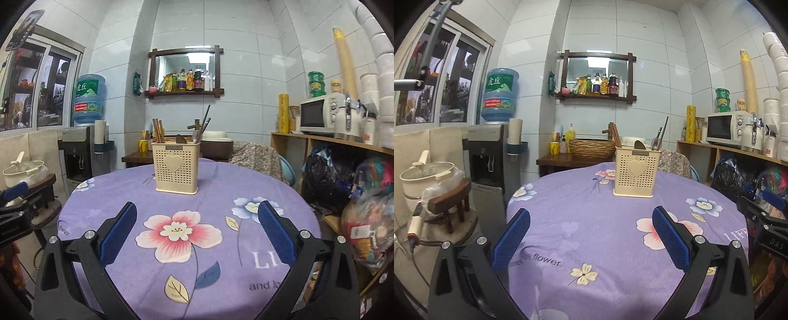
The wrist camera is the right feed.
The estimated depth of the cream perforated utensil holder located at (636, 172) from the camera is 17.8 inches.
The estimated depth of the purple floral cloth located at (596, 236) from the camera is 10.7 inches.
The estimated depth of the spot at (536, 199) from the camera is 16.3 inches.
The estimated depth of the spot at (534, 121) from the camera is 41.2 inches.
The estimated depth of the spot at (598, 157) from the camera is 42.6 inches.
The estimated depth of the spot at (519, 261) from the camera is 7.4 inches.
